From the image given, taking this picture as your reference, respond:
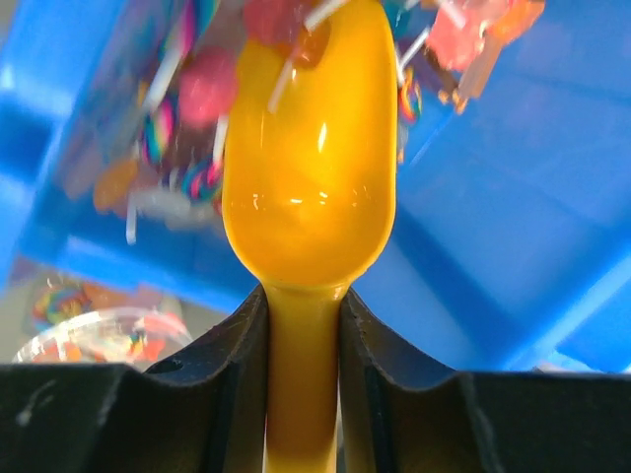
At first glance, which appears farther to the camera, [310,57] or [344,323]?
[310,57]

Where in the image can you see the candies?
(198,109)

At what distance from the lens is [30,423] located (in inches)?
1.21

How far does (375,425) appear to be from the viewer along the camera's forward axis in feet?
0.214

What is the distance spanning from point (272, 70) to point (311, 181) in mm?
42

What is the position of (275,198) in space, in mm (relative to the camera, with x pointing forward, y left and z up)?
(128, 13, 14)

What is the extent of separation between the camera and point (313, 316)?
4.54 inches

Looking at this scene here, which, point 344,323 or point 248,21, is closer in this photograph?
point 344,323

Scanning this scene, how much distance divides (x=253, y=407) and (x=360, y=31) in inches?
4.97

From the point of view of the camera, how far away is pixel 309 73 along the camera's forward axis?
0.445 ft

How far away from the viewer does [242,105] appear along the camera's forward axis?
0.133 meters

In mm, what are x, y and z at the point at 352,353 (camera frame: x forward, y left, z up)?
(95, -9, -28)

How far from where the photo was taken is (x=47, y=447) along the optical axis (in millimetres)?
30

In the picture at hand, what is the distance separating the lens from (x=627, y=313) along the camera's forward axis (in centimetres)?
40.3

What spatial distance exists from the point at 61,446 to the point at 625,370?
50.1 cm

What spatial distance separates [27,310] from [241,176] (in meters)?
0.165

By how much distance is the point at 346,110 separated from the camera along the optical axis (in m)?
0.135

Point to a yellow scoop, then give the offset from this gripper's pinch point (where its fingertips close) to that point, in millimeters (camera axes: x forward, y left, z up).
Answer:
[308, 188], offset (-21, -1, 37)

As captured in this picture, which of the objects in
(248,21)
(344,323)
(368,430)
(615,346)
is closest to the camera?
(368,430)
